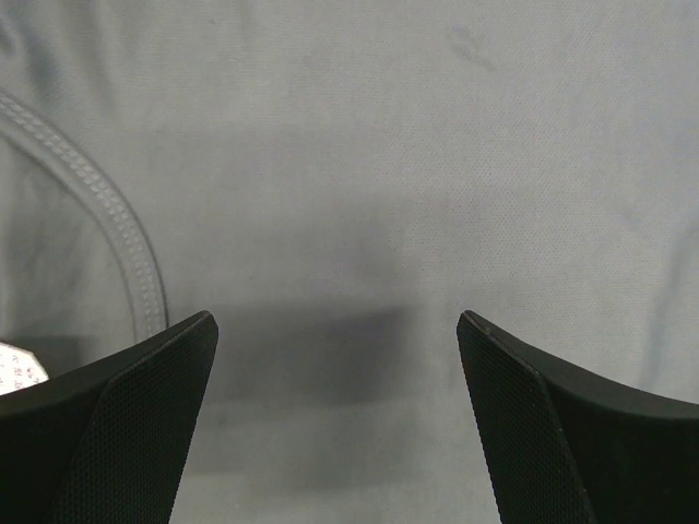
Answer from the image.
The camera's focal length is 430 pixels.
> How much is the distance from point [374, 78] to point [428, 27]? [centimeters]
Around 3.1 cm
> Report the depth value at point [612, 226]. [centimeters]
Around 18.4 cm
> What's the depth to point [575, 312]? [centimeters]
Around 18.3 cm
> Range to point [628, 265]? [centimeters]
Around 18.5 cm
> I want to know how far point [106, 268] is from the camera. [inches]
Around 6.4 in
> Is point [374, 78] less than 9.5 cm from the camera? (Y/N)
N
